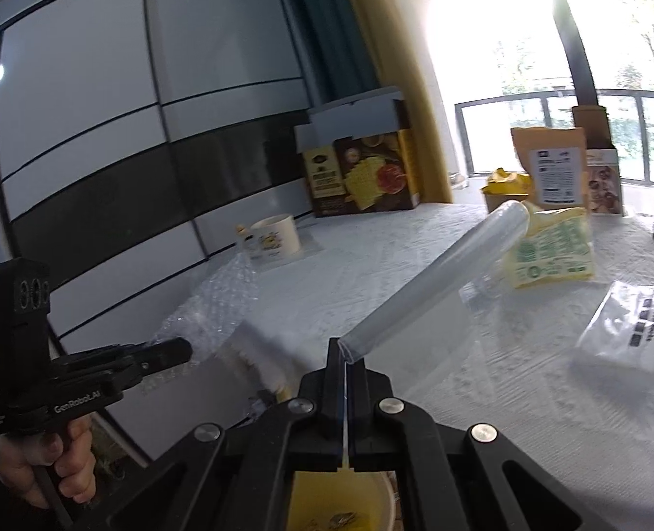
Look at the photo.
In three-dimensional space, how far apart are the yellow-lined round bin at pixel 367,487 and pixel 298,454? Roughly is fine.
Answer:
332 mm
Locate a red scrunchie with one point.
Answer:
not visible
Point to a crumpled yellow-green snack bag, then give the depth in millimetres.
Answer:
551,248, 263 mm
